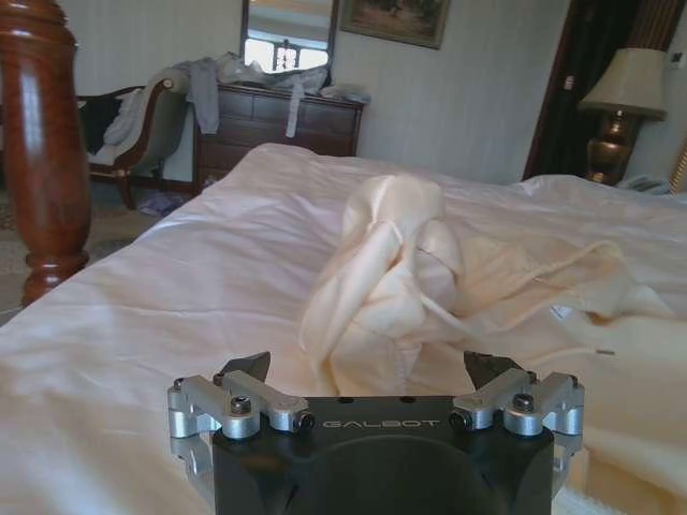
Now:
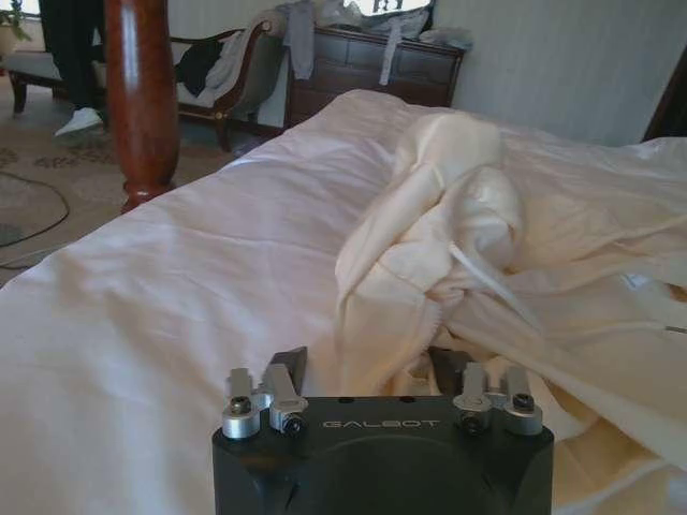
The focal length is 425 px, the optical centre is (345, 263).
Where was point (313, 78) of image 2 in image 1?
[220, 133]
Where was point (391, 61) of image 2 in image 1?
[296, 115]
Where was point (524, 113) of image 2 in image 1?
[421, 157]
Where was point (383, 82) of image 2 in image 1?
[290, 134]
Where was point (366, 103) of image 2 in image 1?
[280, 157]
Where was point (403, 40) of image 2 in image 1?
[305, 95]
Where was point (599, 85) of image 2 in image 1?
[481, 131]
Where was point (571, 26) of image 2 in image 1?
[452, 82]
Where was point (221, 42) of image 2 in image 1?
[119, 99]
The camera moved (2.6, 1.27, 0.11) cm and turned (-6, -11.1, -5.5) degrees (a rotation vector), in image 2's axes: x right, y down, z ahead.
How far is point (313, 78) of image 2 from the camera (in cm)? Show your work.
Match in image 1: (220, 133)
Lens distortion: small
With the camera's turn undone = (220, 133) rotated by (6, 11.1, 5.5) degrees = (318, 80)
Disparity in x = 318 - 313 = 5 px, too small to triangulate
Depth ~ 295.7 cm
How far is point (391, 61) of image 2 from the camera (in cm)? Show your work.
Match in image 1: (296, 115)
Lens distortion: small
With the camera's turn undone = (296, 115) rotated by (6, 11.1, 5.5) degrees = (396, 63)
Disparity in x = 396 - 391 = 5 px, too small to triangulate
Depth ~ 280.6 cm
